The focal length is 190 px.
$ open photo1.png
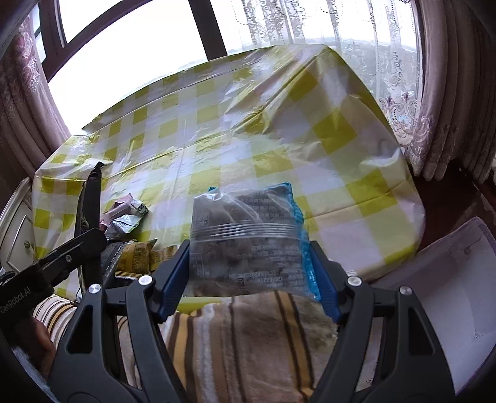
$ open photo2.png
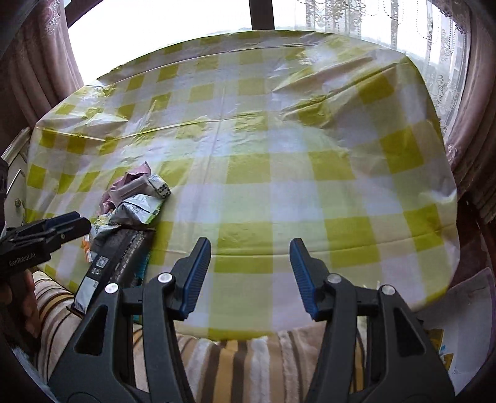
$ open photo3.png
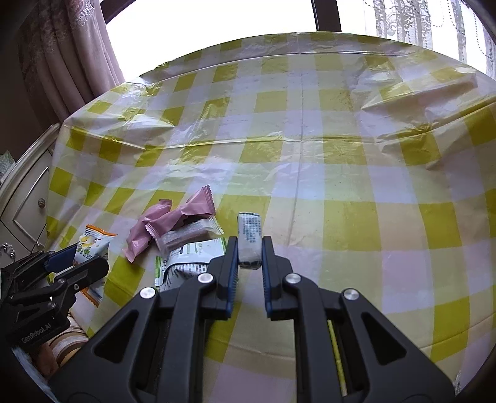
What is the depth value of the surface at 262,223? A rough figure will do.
Maybe 18 cm.
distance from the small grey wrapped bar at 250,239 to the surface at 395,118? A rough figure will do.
About 26 cm apart.
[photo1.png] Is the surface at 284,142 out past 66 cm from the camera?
no
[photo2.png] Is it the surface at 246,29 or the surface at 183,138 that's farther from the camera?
The surface at 246,29 is the farther one.
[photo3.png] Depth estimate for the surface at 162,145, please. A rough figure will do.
About 34 cm.
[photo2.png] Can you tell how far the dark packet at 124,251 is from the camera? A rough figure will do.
Estimated at 16 cm.
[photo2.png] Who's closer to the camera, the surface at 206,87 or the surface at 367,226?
It's the surface at 367,226.
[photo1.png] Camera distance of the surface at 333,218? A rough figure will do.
I'd estimate 20 cm.
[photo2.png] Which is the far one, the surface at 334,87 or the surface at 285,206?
I'd go with the surface at 334,87.
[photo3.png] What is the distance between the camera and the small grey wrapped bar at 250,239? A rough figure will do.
Around 11 cm.
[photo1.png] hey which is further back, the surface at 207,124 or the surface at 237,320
The surface at 207,124, it's more distant.
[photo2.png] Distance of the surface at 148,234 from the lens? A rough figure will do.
Estimated at 18 cm.
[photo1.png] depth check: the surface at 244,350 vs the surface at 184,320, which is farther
The surface at 184,320, I'd say.
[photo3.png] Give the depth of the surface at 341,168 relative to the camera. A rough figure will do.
Close to 20 cm.
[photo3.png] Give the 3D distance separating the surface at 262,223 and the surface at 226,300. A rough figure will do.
I get 11 cm.
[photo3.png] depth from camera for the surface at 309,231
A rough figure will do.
Maybe 16 cm.
